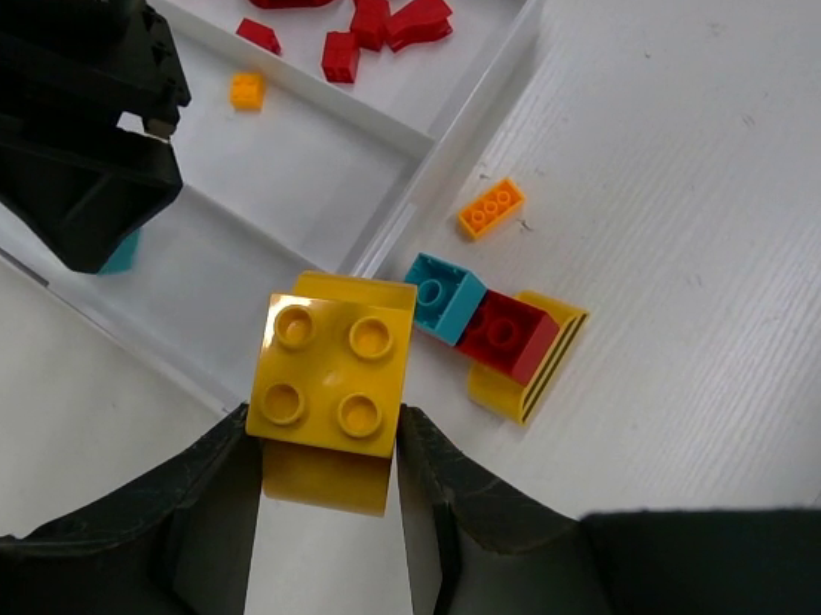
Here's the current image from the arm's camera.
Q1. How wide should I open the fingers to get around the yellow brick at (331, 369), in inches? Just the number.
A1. 1.2

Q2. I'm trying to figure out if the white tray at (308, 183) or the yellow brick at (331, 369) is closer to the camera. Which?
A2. yellow brick

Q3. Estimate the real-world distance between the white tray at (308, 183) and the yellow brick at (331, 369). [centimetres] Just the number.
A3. 21.4

